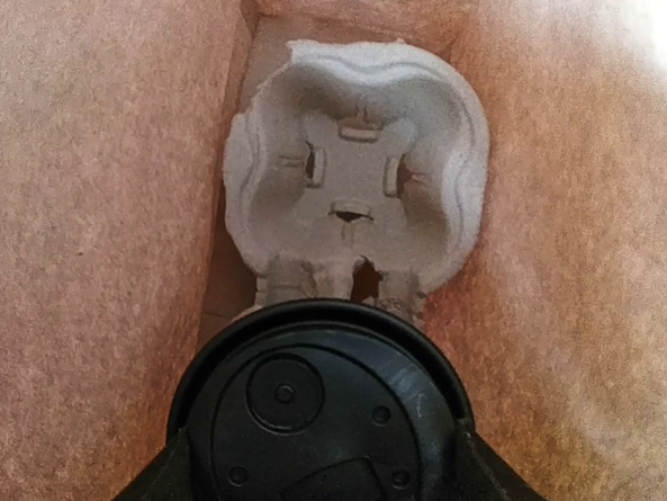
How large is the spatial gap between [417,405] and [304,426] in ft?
0.090

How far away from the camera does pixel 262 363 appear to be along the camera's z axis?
89 millimetres

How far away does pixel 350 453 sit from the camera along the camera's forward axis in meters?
0.083

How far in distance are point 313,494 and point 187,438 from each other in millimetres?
34

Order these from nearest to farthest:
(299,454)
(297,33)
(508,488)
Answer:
(508,488) < (299,454) < (297,33)

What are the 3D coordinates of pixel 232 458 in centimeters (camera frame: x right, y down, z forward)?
(-2.4, 4.9, 8.1)

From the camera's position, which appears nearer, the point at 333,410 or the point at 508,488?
the point at 508,488

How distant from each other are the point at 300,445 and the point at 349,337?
0.029m

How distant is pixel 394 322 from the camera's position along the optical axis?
0.318 feet

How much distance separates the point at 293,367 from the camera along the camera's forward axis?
89mm

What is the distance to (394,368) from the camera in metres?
0.089

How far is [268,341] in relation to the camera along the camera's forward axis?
0.296ft

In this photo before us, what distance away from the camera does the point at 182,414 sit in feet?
0.285

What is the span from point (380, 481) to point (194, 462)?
0.046 metres

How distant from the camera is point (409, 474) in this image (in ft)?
0.267

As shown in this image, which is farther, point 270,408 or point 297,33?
point 297,33

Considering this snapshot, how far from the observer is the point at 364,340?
9.1 centimetres

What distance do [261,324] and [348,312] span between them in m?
0.022

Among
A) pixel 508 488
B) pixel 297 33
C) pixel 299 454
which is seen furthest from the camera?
pixel 297 33

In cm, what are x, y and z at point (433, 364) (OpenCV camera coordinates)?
(2.6, 2.9, 9.4)

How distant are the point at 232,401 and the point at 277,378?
0.012 meters

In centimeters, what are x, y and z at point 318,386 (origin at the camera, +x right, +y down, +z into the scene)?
(-0.3, 3.2, 8.8)

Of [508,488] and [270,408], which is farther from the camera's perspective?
[270,408]
